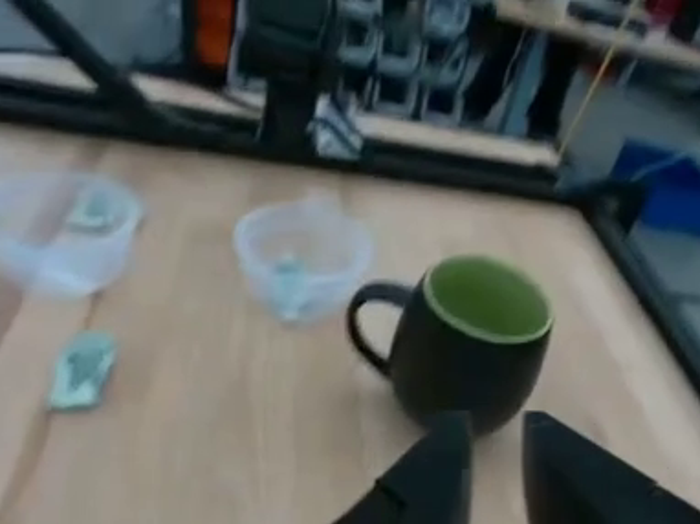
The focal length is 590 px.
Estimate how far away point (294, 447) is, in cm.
37.5
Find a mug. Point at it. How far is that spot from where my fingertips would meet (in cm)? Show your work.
Where the fingertips would meet: pixel (493, 434), depth ≈ 10.9 cm
Mug: pixel (462, 363), depth ≈ 35.1 cm
Ahead = object depth - fingertip depth = 35.1 - 10.9 = 24.2 cm
Right of the fingertips ≈ 0.5 cm
Down from the fingertips ≈ -0.1 cm
Straight-line distance = √(ahead² + right² + down²) = √(24.2² + 0.5² + (-0.1)²) = 24.2 cm
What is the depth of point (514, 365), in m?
0.355
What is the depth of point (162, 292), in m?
0.452
